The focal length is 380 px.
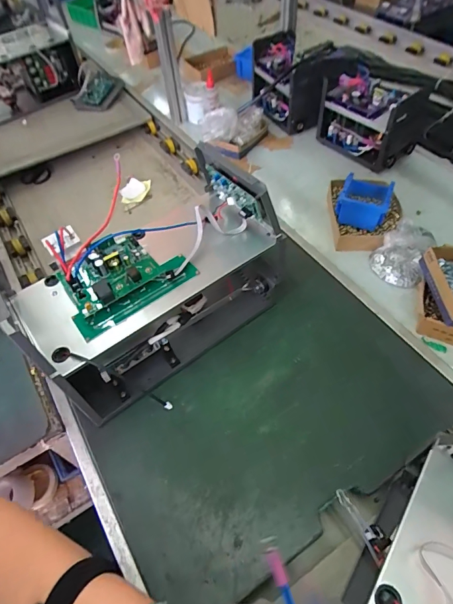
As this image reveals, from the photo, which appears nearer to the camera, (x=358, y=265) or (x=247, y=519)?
(x=247, y=519)

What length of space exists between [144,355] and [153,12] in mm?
898

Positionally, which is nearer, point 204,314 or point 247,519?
point 247,519

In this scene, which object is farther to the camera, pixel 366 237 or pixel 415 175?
pixel 415 175

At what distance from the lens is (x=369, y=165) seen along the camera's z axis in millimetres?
1100

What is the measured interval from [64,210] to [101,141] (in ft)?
0.865

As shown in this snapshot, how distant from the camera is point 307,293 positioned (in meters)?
0.820

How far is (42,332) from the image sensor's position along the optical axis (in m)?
0.656

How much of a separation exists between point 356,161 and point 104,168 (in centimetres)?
82.6

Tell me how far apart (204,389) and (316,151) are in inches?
32.65

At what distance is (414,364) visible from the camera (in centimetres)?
73.5

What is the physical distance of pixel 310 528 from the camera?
22.81 inches

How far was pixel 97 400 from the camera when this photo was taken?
2.259 ft

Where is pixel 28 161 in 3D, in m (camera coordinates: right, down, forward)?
(-0.628, -0.445, 1.202)

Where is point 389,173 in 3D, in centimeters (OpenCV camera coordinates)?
(45.6, -35.8, 106.0)

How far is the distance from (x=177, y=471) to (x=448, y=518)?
39.7 centimetres

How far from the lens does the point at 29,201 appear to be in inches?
49.82

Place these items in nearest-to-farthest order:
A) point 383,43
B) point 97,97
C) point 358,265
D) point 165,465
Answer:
point 165,465 < point 358,265 < point 97,97 < point 383,43

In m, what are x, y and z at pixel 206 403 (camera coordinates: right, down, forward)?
(-0.037, 0.187, 0.700)

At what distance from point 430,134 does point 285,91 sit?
49.8 centimetres

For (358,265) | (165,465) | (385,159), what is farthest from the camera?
(385,159)

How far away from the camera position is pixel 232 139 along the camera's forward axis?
1148mm

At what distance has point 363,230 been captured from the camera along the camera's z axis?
893 mm
